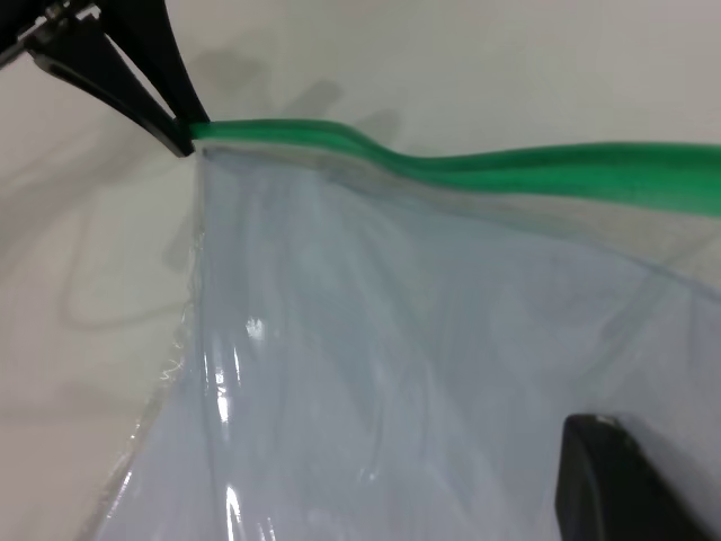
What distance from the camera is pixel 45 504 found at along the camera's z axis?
1.154ft

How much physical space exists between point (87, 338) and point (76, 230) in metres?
0.085

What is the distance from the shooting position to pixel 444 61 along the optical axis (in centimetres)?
38.6

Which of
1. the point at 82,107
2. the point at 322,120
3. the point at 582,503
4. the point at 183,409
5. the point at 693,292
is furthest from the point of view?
the point at 82,107

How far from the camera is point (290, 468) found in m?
0.284

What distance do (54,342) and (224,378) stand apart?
0.142 metres

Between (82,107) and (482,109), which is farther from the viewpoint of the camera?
(82,107)

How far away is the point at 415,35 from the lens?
0.407 metres

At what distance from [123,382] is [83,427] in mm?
30

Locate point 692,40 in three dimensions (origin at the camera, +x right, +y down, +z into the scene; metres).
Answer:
(0.162, -0.114, 0.332)

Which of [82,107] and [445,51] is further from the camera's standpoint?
[82,107]

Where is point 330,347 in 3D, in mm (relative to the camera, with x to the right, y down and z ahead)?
(-10, 31, 297)

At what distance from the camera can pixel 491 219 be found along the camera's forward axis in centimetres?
29.5

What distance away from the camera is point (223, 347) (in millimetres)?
326

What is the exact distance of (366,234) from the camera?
0.313 metres

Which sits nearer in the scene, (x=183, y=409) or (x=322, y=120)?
(x=183, y=409)

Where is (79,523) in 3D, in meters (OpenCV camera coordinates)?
(-0.134, 0.121, 0.337)

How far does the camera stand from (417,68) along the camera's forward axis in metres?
0.392

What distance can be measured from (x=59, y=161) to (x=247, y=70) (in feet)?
0.493

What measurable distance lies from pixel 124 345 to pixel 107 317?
26 mm

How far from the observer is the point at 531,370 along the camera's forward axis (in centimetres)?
26.4

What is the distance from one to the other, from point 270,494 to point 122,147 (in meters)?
0.281

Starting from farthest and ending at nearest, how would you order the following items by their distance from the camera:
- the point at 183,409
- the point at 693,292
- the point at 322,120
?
the point at 322,120, the point at 183,409, the point at 693,292
